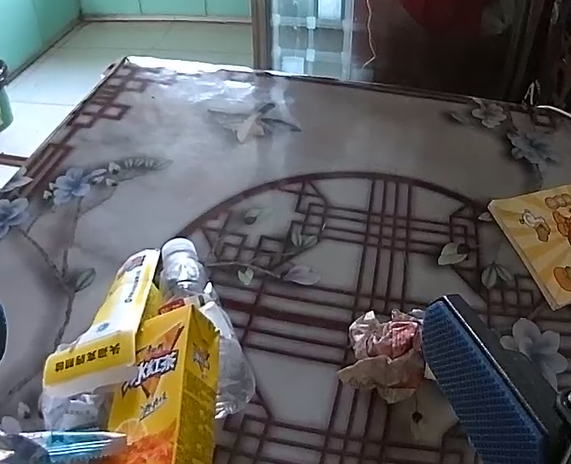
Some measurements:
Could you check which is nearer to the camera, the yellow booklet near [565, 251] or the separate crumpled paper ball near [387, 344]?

the separate crumpled paper ball

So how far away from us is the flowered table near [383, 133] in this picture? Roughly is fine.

63 centimetres

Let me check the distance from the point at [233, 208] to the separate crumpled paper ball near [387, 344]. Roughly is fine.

24 centimetres

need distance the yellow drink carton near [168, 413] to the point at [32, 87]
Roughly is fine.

237 centimetres

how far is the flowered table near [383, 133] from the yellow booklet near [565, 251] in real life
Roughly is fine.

28 centimetres

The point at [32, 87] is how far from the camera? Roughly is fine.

216 centimetres

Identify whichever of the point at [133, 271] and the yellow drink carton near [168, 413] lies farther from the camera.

the point at [133, 271]

